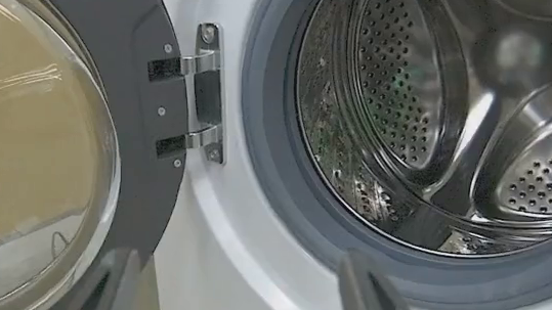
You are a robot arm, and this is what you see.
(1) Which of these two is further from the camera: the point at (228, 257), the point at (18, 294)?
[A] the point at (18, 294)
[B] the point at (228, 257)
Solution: B
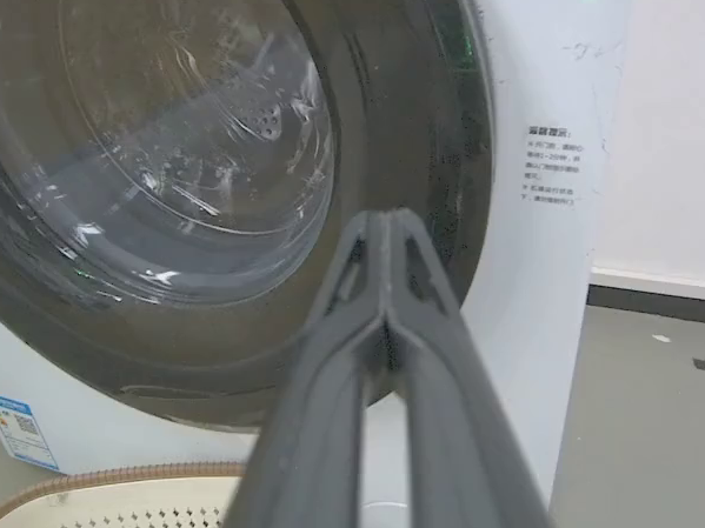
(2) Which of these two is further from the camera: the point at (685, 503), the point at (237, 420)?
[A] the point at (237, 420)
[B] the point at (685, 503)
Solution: B
